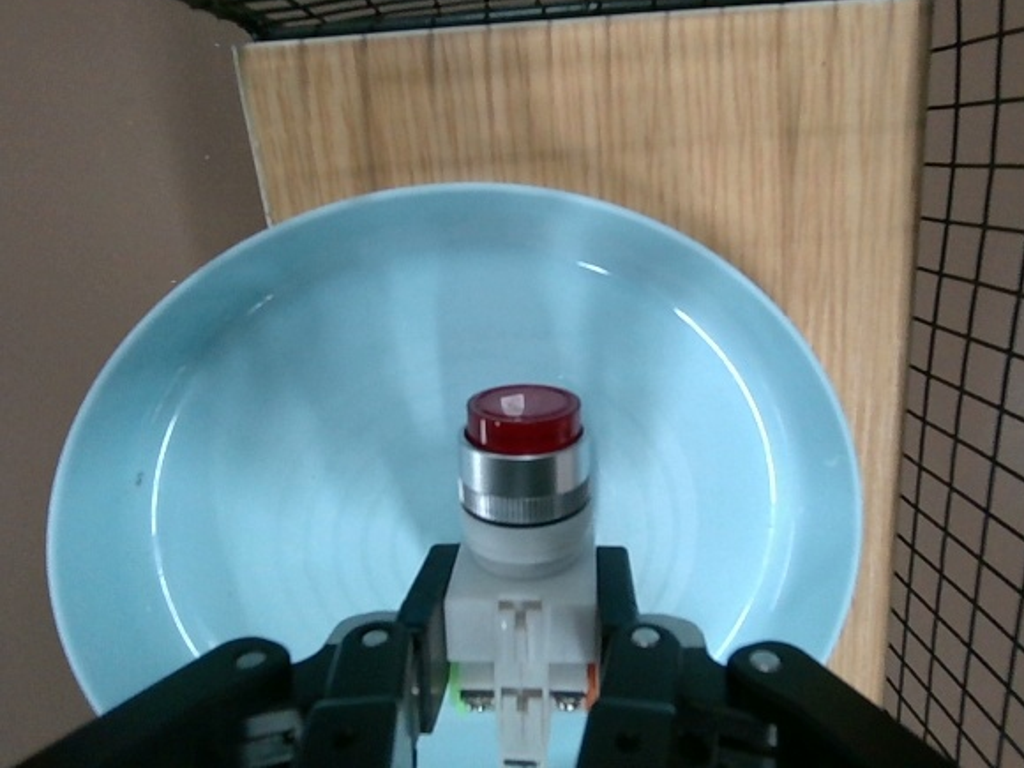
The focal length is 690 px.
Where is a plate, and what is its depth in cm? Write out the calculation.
Pixel: (260, 463)
Endpoints: (60, 463), (837, 406)
Span in pixels = √((837 − 60)² + (463 − 406)²) = 779 px
Real span ≈ 16.3 cm
Depth = focal length × real span / span in pixels = 690 × 16.3 / 779 = 14.4 cm
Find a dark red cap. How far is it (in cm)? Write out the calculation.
Pixel: (512, 419)
Endpoints: (468, 420), (579, 420)
Span in pixels = 579 − 468 = 111 px
Real span ≈ 2.2 cm
Depth = focal length × real span / span in pixels = 690 × 2.2 / 111 = 13.7 cm
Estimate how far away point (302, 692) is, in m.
0.110
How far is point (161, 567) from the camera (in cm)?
15.8
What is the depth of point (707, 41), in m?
0.151
